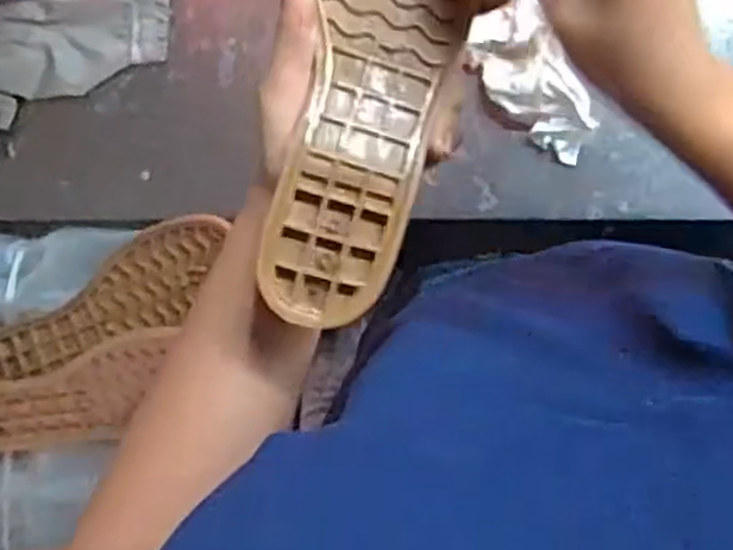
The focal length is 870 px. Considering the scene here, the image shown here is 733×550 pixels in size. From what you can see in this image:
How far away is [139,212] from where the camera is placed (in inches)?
27.90

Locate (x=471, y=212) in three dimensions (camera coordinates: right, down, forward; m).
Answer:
(0.081, -0.048, 0.644)

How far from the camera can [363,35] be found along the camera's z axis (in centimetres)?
39.9

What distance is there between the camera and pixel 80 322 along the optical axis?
2.338 feet

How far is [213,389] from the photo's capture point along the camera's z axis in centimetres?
41.9

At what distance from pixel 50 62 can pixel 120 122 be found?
6.6 cm

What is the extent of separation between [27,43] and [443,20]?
406 mm

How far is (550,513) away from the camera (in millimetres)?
254

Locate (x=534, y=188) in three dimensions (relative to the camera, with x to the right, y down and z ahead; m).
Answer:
(0.126, -0.064, 0.628)

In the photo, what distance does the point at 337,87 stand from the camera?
1.296 feet

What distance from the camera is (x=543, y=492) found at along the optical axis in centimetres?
26.1

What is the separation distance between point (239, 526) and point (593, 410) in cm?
11.2

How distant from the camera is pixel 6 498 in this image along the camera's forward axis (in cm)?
76.2

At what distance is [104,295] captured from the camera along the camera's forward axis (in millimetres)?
704

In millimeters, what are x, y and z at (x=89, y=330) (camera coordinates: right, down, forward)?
(-196, 33, 712)
